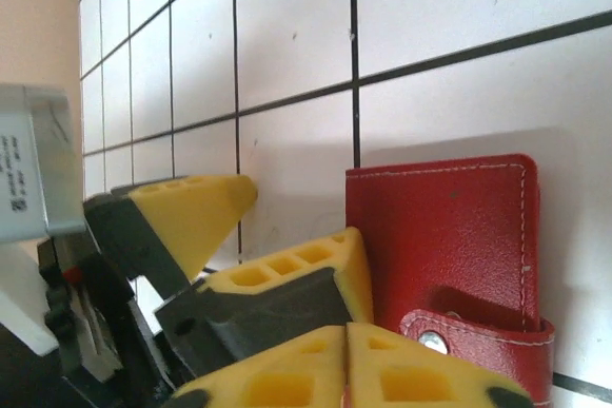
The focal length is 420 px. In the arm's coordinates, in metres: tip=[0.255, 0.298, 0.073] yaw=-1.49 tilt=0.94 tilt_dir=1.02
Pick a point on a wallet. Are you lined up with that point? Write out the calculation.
Wallet: at (448, 228)
Where the gripper would land if it went straight down: (455, 311)
Gap right in the picture ≈ -0.005 m
Gap up in the picture ≈ 0.024 m
Picture right, in the arm's axes = (cos(yaw), sin(yaw)) = (cos(-1.49), sin(-1.49)) = (0.081, -0.997)
Picture up, in the arm's axes = (-sin(yaw), cos(yaw)) = (0.997, 0.081)
Move = gap right × picture right + gap up × picture up = -0.005 × (0.081, -0.997) + 0.024 × (0.997, 0.081) = (0.024, 0.007) m
Target = tip + move = (0.255, 0.298) + (0.024, 0.007) = (0.279, 0.305) m
Length of the move = √(0.024² + 0.007²) = 0.025 m
Lined up (within 0.02 m)? 0.025 ≥ 0.02, so no
